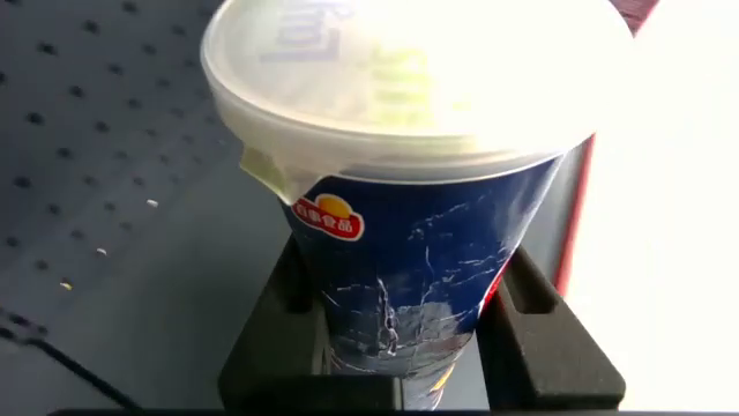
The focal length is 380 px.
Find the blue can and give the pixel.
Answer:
(427, 266)

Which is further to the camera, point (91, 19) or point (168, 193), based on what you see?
point (168, 193)

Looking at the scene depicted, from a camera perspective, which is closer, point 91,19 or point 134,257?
point 91,19

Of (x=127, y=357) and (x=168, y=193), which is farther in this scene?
(x=168, y=193)

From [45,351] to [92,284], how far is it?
4.6cm

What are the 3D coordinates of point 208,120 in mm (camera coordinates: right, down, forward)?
(-140, -81, 329)

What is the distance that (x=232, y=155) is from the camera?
350mm

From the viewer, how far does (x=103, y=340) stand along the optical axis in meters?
0.25

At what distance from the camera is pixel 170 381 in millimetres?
234

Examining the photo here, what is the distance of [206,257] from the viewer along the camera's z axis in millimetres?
285

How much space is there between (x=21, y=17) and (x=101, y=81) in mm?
48

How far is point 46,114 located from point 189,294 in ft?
0.45

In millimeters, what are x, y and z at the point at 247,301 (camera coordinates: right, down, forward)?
(-85, 60, 265)

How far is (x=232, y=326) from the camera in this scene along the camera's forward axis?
0.835 feet

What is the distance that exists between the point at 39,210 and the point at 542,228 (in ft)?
1.12

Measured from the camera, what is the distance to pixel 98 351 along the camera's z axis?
0.24 metres

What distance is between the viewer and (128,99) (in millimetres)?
253

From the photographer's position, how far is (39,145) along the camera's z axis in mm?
213
